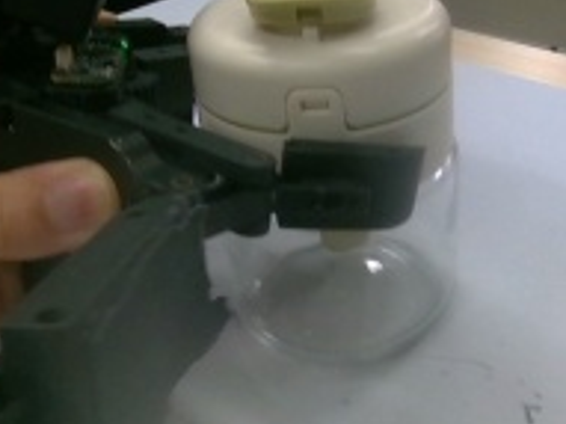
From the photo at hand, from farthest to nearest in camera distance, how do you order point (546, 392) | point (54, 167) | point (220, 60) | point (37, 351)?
1. point (546, 392)
2. point (220, 60)
3. point (54, 167)
4. point (37, 351)

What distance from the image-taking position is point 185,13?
56.0cm

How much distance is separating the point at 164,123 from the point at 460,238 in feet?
0.501

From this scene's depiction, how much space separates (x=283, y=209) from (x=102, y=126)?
4.6cm

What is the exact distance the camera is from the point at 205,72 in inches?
7.03

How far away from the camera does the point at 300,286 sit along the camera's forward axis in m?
0.207

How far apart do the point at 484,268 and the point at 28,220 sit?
0.174 m

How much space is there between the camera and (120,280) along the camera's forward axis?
0.077 metres

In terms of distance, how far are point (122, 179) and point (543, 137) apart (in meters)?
0.254

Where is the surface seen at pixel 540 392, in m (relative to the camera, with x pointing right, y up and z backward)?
(0.085, -0.060, -0.204)

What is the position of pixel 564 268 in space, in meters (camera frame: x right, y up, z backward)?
(0.115, -0.023, -0.249)

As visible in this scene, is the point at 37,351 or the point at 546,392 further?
the point at 546,392

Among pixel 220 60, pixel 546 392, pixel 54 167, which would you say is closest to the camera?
pixel 54 167

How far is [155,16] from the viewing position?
0.563 meters

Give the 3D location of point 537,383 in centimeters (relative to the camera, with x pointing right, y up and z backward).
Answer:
(8.5, -5.8, -20.7)

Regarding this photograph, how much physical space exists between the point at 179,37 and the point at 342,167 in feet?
0.350

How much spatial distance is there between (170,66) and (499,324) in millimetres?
148

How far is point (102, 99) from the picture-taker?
0.175 meters

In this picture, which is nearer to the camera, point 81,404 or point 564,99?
point 81,404

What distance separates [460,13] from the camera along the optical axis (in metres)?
1.598

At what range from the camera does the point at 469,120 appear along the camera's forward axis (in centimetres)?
35.5

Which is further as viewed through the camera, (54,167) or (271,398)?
(271,398)

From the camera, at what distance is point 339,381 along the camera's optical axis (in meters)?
0.222
